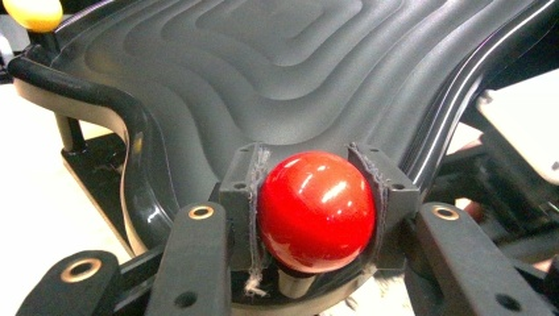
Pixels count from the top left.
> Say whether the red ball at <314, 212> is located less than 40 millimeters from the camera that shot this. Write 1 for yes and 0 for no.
0
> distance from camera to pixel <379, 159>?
About 96 millimeters.
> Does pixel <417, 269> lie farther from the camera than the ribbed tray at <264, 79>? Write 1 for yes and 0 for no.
0
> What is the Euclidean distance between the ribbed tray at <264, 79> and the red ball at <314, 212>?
About 136 millimeters.
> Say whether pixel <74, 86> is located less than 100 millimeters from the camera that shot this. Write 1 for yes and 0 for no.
0
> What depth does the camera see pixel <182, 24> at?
About 230 millimeters.
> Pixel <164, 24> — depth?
About 230 millimeters.
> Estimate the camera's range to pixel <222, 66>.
About 201 millimeters.
